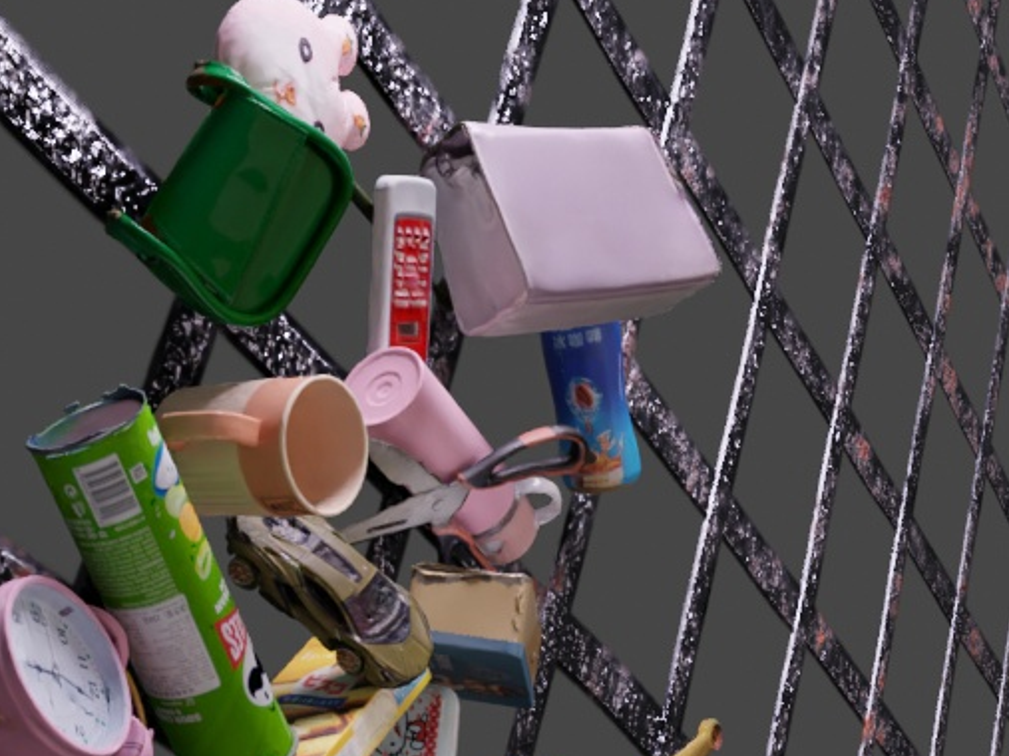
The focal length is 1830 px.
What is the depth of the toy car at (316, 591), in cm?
114.7
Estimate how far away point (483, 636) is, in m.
1.226
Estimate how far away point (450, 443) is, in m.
1.259
